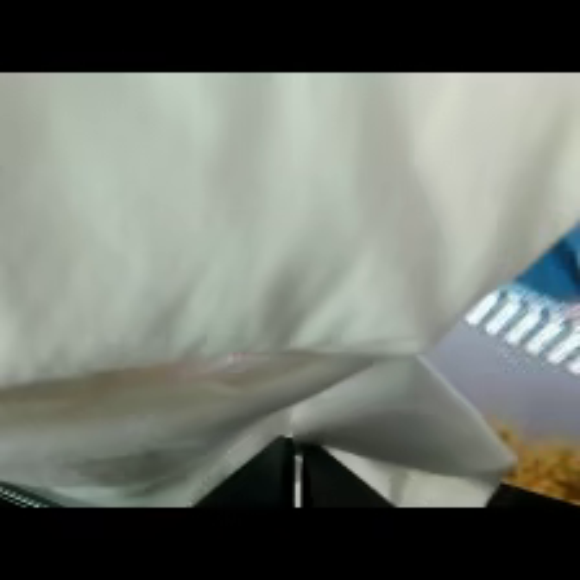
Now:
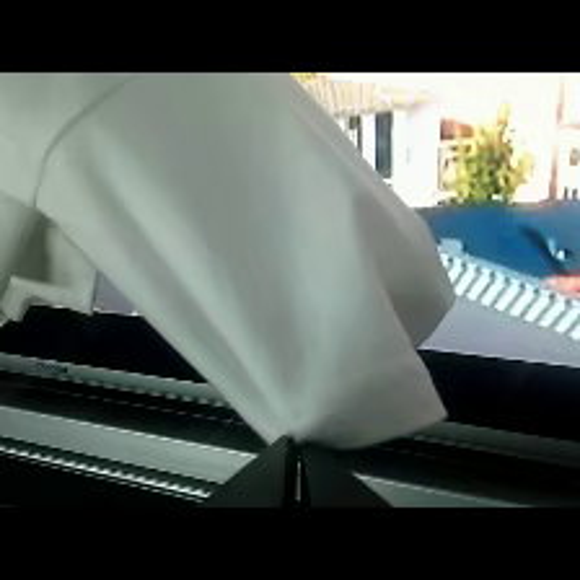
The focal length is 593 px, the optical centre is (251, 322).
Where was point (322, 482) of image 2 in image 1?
on the gripper
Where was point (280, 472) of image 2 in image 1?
on the gripper
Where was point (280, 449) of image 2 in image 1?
on the gripper
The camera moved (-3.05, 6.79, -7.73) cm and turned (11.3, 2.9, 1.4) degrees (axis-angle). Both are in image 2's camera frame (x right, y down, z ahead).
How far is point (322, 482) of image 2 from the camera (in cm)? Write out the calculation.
In image 1: it moves with the camera, so can't triangulate
Estimated depth ≈ 12.6 cm
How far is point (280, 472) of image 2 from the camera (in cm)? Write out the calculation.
In image 1: it moves with the camera, so can't triangulate
Estimated depth ≈ 13.4 cm
